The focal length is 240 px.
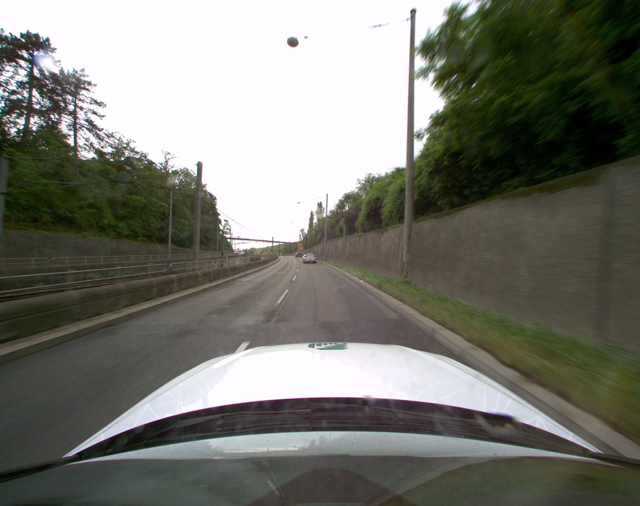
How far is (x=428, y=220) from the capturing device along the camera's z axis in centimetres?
817

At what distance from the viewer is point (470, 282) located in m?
5.59

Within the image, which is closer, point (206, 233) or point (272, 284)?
point (272, 284)

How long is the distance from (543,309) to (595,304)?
2.32ft

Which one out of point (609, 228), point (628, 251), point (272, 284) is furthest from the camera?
point (272, 284)

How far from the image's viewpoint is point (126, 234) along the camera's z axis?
3260 centimetres

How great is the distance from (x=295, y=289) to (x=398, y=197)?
24.2 ft

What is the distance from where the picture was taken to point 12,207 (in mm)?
19766

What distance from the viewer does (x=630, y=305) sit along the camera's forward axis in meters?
2.76

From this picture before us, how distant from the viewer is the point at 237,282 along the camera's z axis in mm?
12057

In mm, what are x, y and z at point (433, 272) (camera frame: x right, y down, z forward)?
(3357, 619, 7348)

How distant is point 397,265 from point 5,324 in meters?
10.7

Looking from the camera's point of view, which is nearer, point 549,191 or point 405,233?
point 549,191

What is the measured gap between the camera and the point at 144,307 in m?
6.24

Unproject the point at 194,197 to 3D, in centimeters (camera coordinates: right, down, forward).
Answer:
(-603, -245, 1108)

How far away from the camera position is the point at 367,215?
18.7 m

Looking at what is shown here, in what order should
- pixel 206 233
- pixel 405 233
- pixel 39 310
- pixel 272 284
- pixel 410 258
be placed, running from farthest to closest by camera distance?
1. pixel 206 233
2. pixel 272 284
3. pixel 405 233
4. pixel 410 258
5. pixel 39 310

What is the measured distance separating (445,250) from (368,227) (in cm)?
1541

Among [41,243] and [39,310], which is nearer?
[39,310]

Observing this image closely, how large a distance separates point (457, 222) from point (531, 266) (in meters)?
2.52

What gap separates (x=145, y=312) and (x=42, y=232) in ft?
79.2

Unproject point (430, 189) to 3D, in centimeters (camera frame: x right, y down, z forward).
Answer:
(474, -273, 1070)

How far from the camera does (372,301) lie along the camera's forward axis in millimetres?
7294
